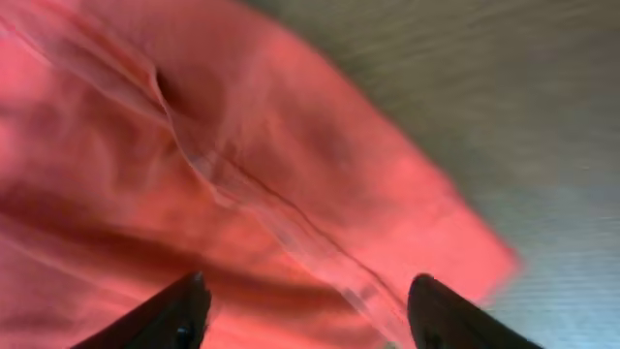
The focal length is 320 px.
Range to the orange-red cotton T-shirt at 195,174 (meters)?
0.188 meters
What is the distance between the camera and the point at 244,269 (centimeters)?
18.4 centimeters
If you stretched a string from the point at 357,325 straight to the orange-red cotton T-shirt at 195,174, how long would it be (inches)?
4.9 inches
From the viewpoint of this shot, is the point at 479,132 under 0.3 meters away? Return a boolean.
true
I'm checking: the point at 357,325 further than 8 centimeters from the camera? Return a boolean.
true
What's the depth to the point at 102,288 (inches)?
8.4 inches
